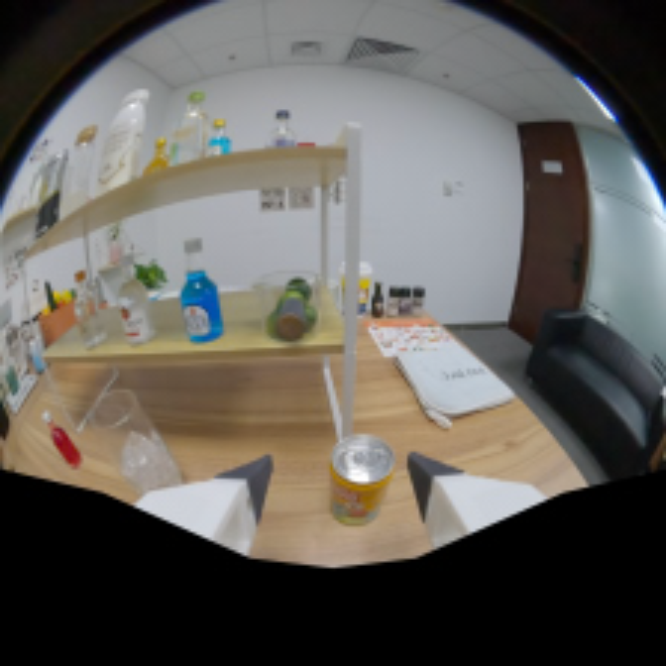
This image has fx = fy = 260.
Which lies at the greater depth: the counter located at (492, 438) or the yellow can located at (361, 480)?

The counter

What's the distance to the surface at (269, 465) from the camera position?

About 118 mm

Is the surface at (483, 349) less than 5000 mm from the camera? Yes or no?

Yes

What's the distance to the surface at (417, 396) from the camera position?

About 398 mm

